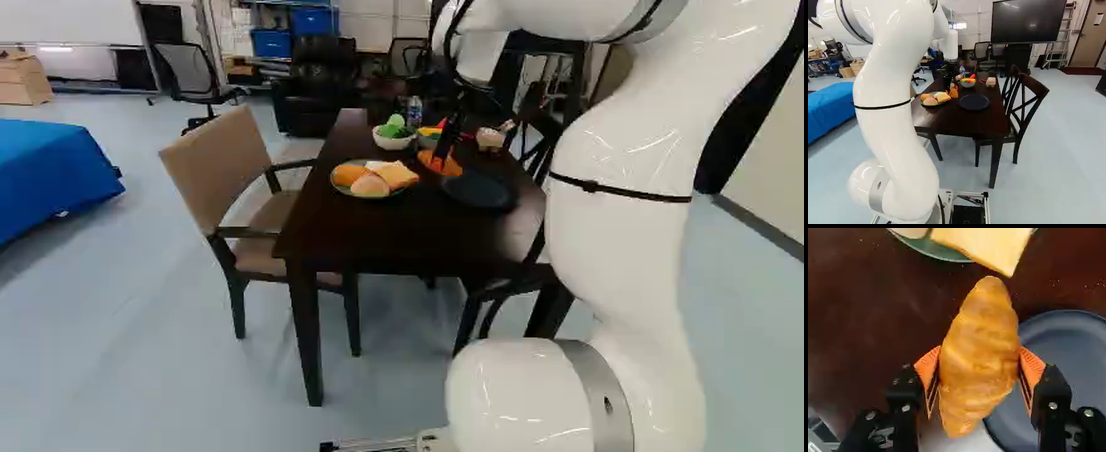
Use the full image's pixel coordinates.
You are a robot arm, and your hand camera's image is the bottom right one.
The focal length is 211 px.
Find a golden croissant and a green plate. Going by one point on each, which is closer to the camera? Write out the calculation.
Golden croissant: pixel (984, 350), depth: about 15.6 cm
Green plate: pixel (944, 251), depth: about 27.3 cm
Depths: 15.6 < 27.3
Closer: golden croissant
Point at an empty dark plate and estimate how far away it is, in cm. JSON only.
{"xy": [1090, 367], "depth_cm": 33.4}
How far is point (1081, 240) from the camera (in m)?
0.303
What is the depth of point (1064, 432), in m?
0.109
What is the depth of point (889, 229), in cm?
25.3
